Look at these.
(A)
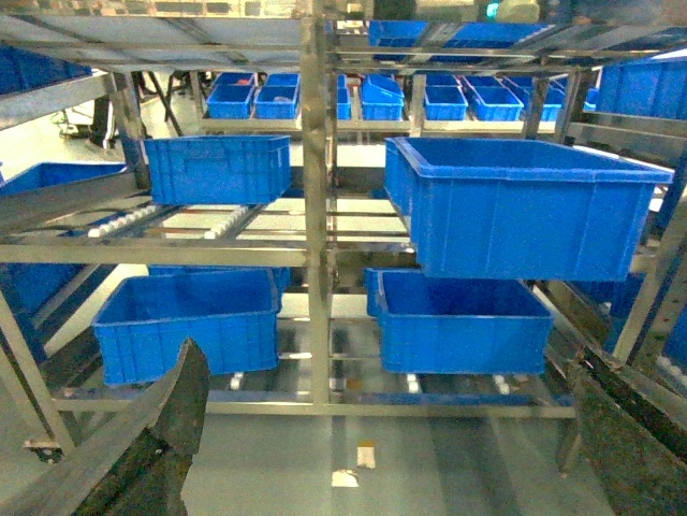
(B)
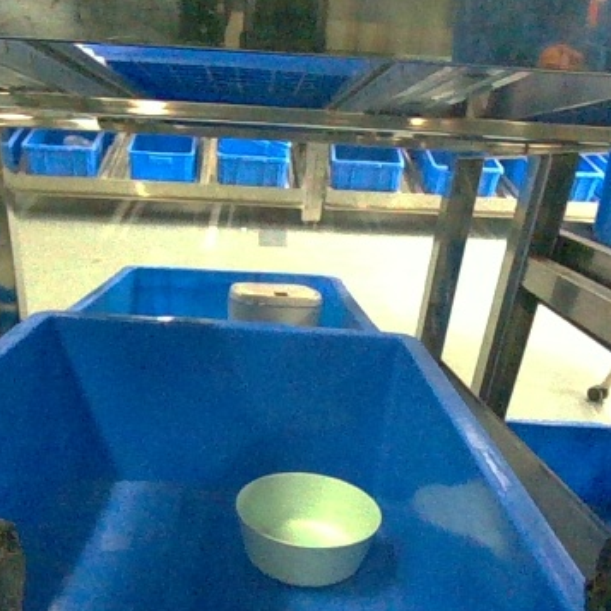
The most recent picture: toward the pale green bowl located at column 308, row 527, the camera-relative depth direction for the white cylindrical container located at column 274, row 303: closer
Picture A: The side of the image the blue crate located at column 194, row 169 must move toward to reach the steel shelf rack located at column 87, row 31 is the left.
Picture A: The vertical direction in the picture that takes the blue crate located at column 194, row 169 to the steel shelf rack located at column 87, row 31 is up.
